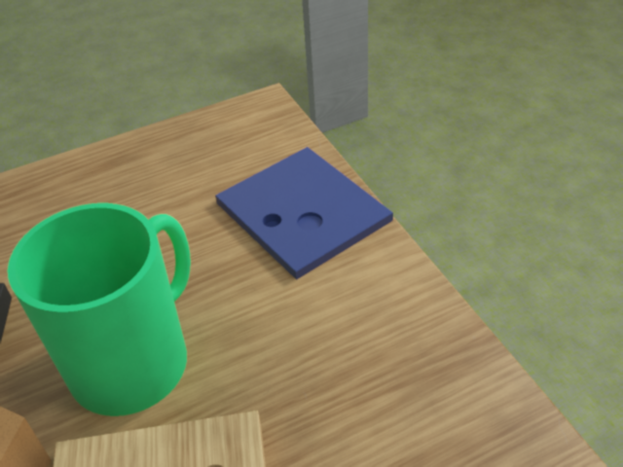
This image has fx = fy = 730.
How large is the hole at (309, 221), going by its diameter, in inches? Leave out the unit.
0.8

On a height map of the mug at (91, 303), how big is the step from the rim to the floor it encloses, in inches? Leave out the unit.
3.8

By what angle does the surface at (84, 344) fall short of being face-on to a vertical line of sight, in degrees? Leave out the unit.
89

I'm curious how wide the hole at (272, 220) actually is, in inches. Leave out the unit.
0.6

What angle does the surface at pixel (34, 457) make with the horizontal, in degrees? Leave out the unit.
90

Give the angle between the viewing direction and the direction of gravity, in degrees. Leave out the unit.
45

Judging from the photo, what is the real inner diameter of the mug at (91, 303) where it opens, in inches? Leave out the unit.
2.9

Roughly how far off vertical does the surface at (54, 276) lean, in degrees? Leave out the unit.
1

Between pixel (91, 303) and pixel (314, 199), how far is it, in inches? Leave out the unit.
9.0

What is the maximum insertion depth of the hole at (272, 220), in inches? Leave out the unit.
0.3

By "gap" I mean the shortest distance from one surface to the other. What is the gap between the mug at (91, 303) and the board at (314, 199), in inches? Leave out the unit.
2.7

